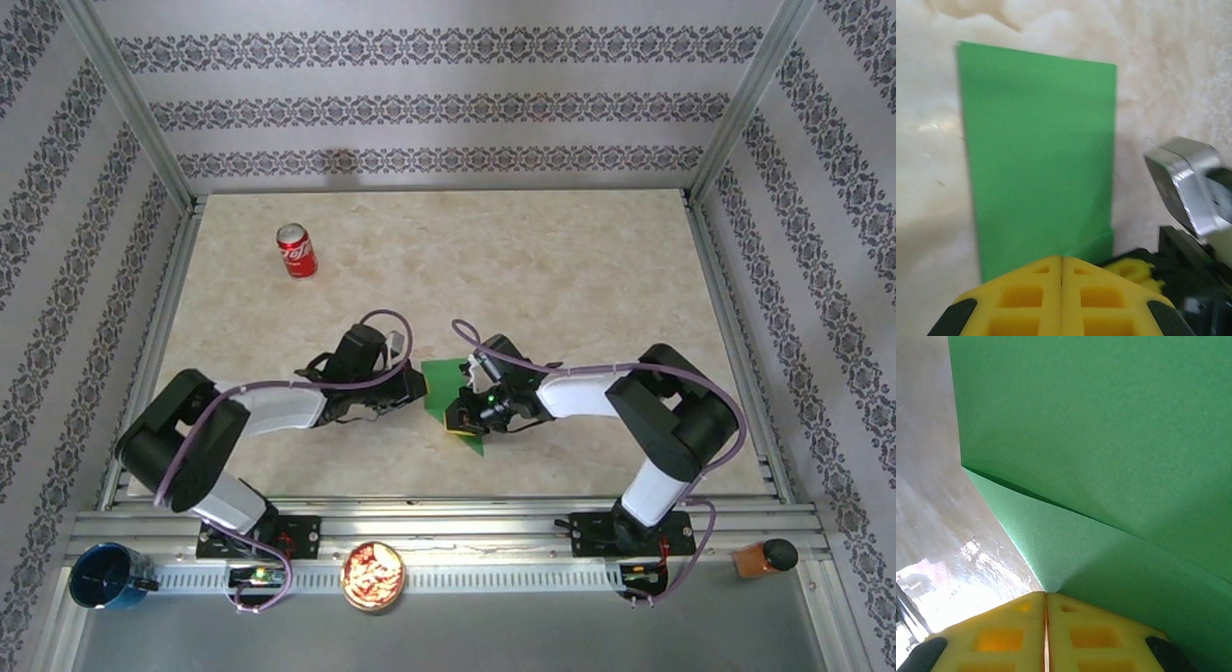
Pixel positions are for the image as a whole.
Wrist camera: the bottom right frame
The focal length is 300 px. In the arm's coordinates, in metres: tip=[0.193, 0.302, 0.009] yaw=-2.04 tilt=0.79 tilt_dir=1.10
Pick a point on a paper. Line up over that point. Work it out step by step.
Paper: pixel (1129, 423)
Going straight down, the gripper lands at: (1049, 606)
Error right in the picture ≈ 0.022 m
Error up in the picture ≈ 0.060 m
Picture right, in the arm's axes = (cos(yaw), sin(yaw)) = (cos(-2.04), sin(-2.04)) = (-0.452, -0.892)
Picture up, in the arm's axes = (-sin(yaw), cos(yaw)) = (0.892, -0.452)
Move = error right × picture right + error up × picture up = 0.022 × (-0.452, -0.892) + 0.060 × (0.892, -0.452) = (0.044, -0.047) m
New position = tip + move = (0.193, 0.302) + (0.044, -0.047) = (0.237, 0.255) m
Distance to move = √(0.044² + (-0.047)²) = 0.064 m
Lined up already (within 0.02 m)? 0.064 ≥ 0.02, so no
